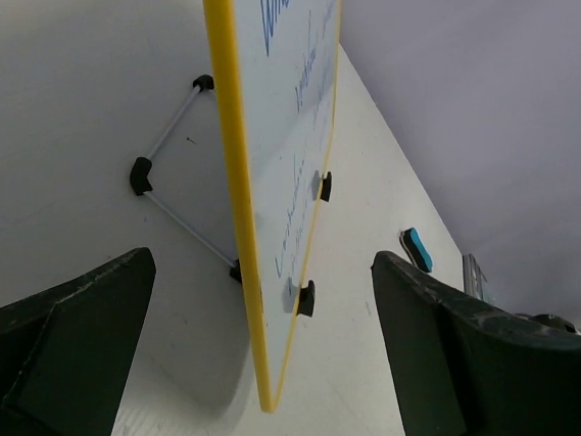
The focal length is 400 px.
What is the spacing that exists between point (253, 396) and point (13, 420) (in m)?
0.210

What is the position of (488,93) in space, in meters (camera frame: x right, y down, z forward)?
(0.396, -0.249, 0.807)

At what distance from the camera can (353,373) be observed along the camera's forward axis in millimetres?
373

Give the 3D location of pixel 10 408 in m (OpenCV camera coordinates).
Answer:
(-0.051, 0.035, 0.071)

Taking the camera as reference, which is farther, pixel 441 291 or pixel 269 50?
pixel 269 50

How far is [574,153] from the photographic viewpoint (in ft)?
2.680

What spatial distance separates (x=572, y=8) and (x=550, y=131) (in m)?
0.219

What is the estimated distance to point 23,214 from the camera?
18.9 cm

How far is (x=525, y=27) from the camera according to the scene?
739mm

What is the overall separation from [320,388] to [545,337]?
28.0cm

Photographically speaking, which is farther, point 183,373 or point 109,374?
point 183,373

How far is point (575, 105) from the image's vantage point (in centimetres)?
77.6

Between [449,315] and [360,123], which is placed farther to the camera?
[360,123]

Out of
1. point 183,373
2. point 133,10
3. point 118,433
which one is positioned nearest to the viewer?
point 118,433

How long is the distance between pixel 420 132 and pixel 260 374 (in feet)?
2.595

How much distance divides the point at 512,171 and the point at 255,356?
2.795 feet

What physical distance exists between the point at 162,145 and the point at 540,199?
0.868 meters

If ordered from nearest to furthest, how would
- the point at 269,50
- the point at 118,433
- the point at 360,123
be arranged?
the point at 269,50 < the point at 118,433 < the point at 360,123

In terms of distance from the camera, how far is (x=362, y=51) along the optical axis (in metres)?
0.835

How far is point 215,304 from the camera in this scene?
0.268 metres

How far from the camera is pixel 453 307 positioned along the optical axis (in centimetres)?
9.2

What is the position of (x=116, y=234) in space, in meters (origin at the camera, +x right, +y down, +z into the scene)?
(-0.100, 0.009, 0.227)

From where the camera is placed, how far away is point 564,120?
2.603 feet
